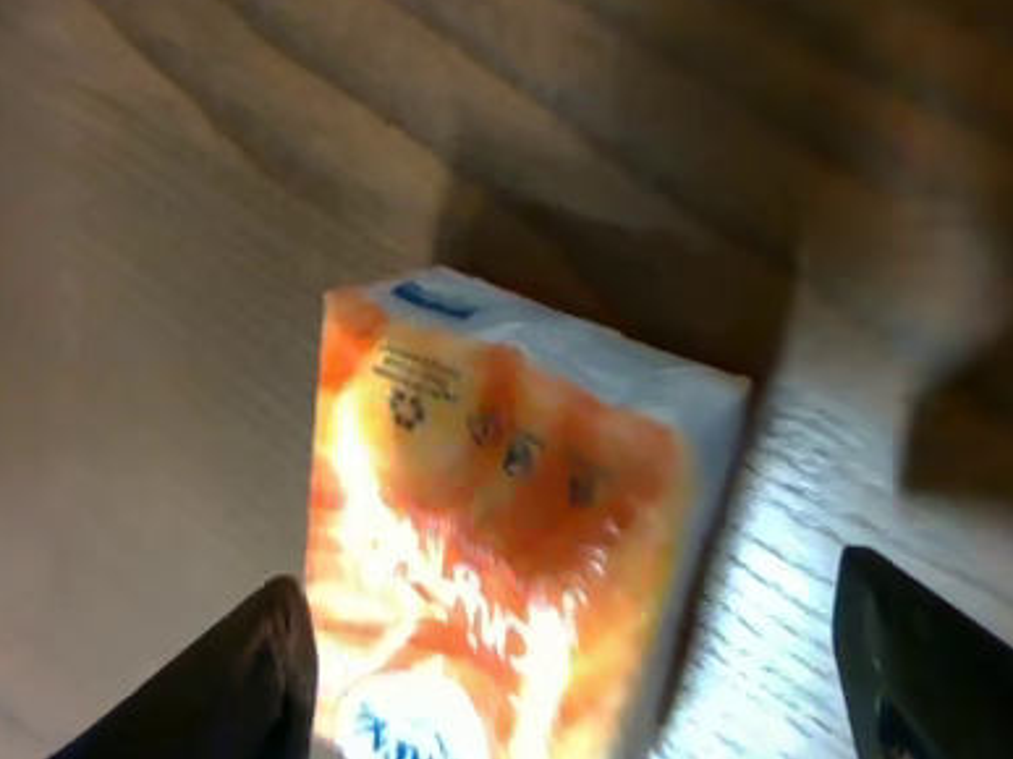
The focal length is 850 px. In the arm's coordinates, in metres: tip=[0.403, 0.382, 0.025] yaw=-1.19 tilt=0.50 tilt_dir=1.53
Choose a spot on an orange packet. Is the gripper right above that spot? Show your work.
Orange packet: pixel (503, 543)
Going straight down, the gripper lands at: (557, 627)
Gap right in the image ≈ -0.007 m
Gap up in the image ≈ 0.009 m
Image right, in the arm's axes = (cos(yaw), sin(yaw)) = (cos(-1.19), sin(-1.19)) = (0.372, -0.928)
Image up, in the arm's axes = (-sin(yaw), cos(yaw)) = (0.928, 0.372)
Move = gap right · image right + gap up · image up = -0.007 · (0.372, -0.928) + 0.009 · (0.928, 0.372) = (0.006, 0.010) m
Goal = tip + move = (0.403, 0.382) + (0.006, 0.010) = (0.409, 0.392) m
Length of the move = √(0.006² + 0.010²) = 0.012 m
Lined up (within 0.02 m)? 0.012 < 0.02, so yes
